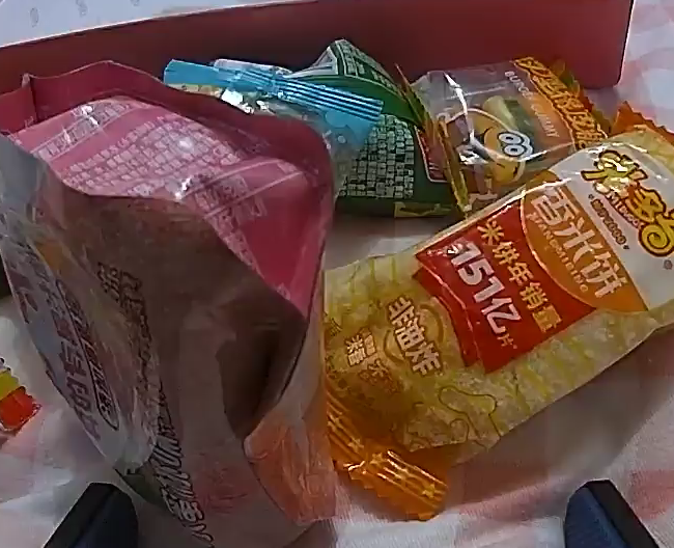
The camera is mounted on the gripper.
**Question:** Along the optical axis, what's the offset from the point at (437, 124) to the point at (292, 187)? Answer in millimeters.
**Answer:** -67 mm.

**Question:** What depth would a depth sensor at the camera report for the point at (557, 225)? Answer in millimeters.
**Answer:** 113 mm.

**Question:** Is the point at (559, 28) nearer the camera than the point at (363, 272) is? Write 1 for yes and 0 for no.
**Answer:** 0

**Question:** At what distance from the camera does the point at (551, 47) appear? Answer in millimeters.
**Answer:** 163 mm.

